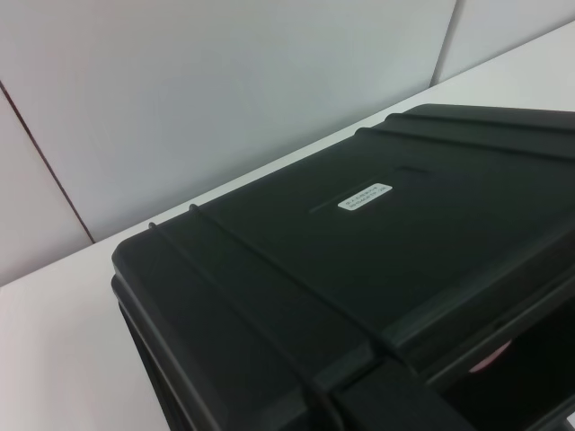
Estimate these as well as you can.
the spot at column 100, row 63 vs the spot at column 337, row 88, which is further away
spot at column 337, row 88
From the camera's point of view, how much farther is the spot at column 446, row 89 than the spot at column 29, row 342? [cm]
14.9
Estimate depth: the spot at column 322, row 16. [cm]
44.3
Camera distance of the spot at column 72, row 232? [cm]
46.3
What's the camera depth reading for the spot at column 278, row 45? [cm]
43.8
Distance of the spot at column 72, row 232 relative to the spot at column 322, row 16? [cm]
27.1
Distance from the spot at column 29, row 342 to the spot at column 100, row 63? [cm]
22.4
